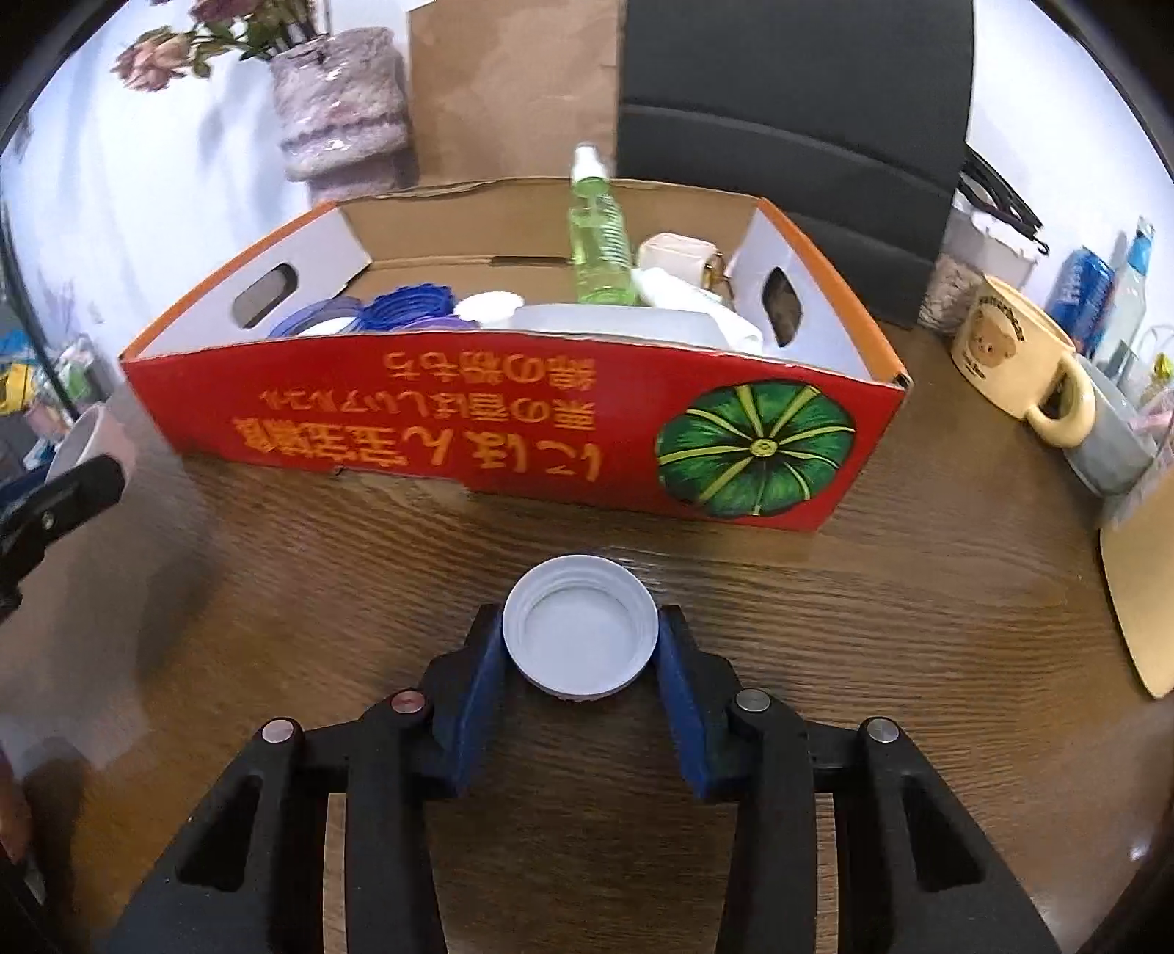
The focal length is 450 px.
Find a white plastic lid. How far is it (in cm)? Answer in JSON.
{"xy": [580, 632], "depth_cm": 11.6}
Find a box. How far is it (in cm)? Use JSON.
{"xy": [514, 434], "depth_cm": 13.1}
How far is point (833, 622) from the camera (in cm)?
12.8
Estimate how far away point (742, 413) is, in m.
0.11
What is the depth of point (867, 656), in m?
0.12
